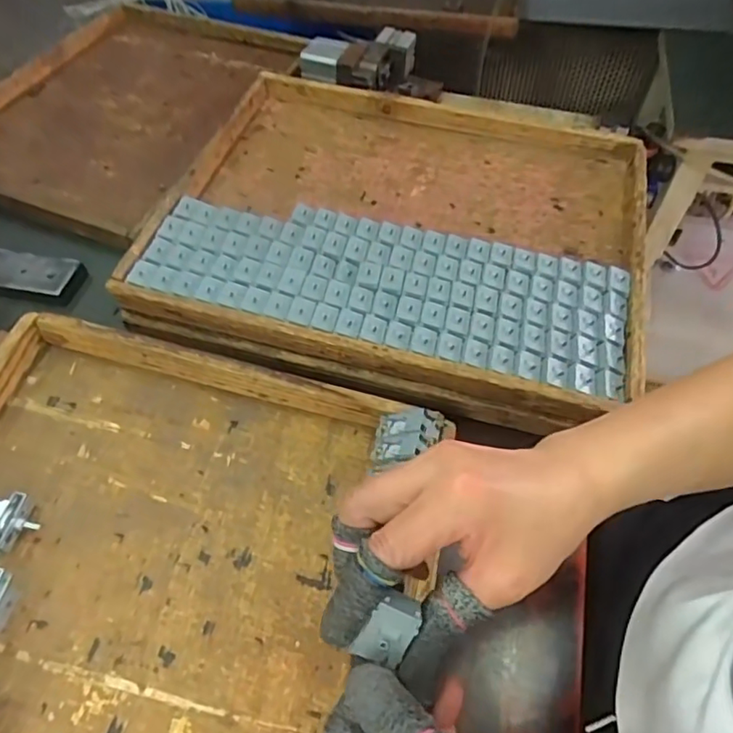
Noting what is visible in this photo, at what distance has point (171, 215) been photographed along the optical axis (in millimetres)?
580

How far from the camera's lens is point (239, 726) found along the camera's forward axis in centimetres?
37.4

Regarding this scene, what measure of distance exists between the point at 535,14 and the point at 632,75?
0.932 ft

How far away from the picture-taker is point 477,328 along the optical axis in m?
0.515

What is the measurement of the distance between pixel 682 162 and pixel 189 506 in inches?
31.02

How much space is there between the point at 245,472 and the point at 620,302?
1.255 ft

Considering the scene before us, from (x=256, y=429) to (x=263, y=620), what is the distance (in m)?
0.158

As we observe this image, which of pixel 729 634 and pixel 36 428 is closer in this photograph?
pixel 729 634

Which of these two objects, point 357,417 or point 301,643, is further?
point 357,417

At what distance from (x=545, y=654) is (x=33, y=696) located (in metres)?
0.362

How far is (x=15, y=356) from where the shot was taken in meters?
0.475

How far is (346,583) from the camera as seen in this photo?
252mm

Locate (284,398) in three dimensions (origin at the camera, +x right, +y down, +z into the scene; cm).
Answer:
(-7.4, 2.9, 50.4)

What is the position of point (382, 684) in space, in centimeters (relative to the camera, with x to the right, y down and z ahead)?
(0.7, 13.3, 23.3)

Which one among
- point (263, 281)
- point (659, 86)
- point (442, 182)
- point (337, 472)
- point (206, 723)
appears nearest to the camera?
point (206, 723)

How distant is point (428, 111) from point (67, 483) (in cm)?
58.7

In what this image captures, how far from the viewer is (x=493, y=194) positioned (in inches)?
25.75

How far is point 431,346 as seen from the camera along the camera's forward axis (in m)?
0.500

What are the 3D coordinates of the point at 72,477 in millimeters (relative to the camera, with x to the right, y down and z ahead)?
(-236, 89, 449)

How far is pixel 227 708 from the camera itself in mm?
378

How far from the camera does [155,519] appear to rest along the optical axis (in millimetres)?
442

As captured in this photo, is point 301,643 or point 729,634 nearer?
point 729,634

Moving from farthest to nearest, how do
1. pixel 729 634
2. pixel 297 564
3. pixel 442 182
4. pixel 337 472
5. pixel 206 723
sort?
pixel 442 182, pixel 337 472, pixel 297 564, pixel 206 723, pixel 729 634
